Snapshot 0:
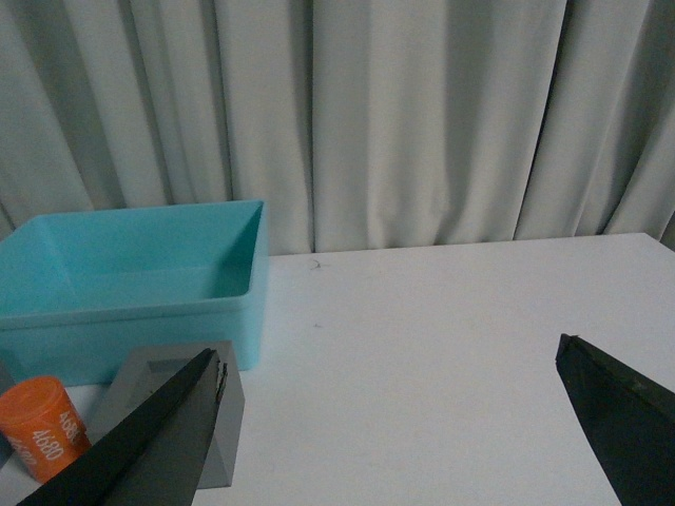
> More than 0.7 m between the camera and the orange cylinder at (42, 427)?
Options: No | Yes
No
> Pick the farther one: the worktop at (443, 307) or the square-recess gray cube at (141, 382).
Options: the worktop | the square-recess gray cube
the worktop
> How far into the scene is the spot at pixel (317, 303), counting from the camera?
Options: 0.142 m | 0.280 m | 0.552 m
0.552 m
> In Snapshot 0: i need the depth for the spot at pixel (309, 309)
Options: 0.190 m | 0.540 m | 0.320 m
0.540 m
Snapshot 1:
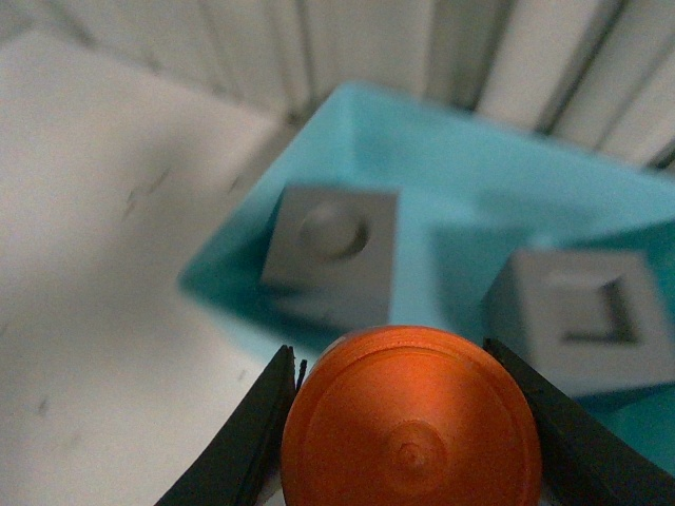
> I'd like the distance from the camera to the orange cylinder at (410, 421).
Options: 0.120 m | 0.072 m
0.072 m
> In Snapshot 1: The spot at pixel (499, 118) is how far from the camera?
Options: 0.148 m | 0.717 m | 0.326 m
0.326 m
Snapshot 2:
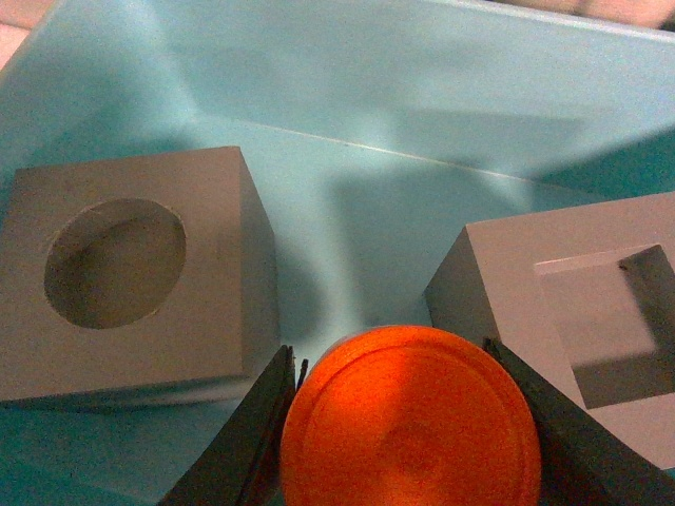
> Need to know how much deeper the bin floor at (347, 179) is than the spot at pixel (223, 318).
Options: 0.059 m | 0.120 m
0.120 m
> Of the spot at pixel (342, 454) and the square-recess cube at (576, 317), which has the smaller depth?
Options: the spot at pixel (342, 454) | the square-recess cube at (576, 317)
the spot at pixel (342, 454)
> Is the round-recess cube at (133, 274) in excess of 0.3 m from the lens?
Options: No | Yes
No
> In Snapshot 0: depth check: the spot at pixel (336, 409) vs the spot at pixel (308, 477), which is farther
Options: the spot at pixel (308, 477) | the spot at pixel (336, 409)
the spot at pixel (336, 409)
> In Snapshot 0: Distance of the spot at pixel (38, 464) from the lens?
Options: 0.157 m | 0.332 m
0.332 m
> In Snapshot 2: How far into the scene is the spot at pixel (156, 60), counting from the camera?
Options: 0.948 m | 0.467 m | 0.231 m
0.231 m
